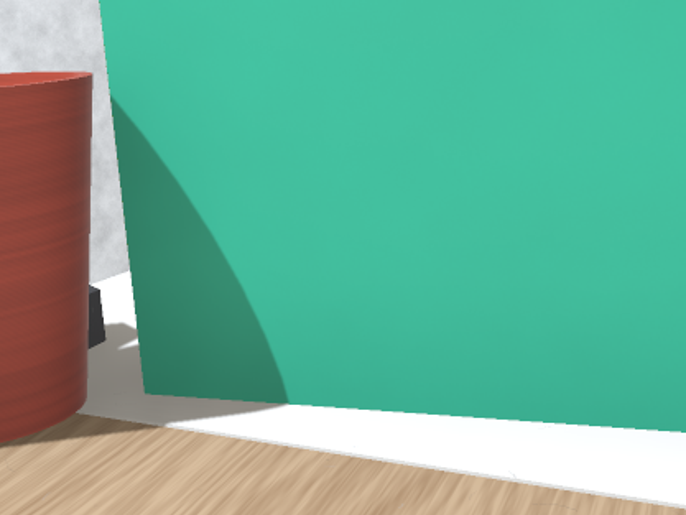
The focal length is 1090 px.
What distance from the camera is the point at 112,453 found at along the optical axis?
266 mm

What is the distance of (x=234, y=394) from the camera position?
29.1 centimetres

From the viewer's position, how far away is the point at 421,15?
0.811 ft

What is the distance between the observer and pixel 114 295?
410 mm

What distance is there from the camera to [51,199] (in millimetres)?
268

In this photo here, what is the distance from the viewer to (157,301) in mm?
293

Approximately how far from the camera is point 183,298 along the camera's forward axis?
0.951 feet

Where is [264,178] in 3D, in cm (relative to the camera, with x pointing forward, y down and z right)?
(27.3, -2.0, -1.9)

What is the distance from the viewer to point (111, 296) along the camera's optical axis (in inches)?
16.04

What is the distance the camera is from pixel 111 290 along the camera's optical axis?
417 millimetres
